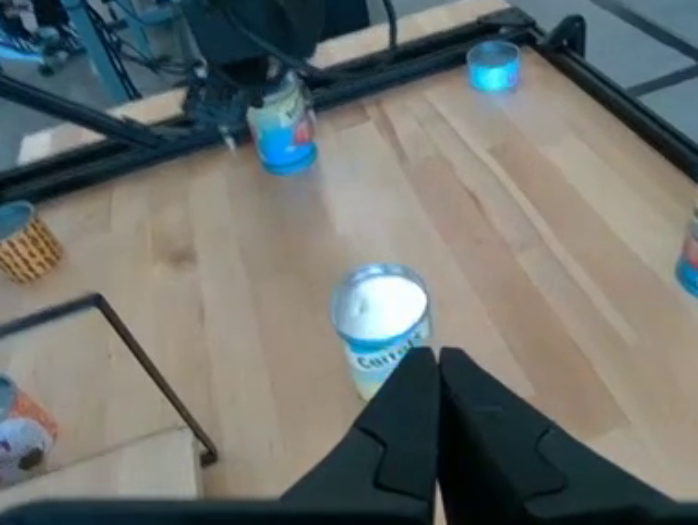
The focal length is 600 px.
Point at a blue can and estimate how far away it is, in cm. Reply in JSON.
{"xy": [283, 117], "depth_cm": 64.4}
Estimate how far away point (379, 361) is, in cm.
39.2
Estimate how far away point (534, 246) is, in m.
0.544
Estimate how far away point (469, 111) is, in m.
0.718
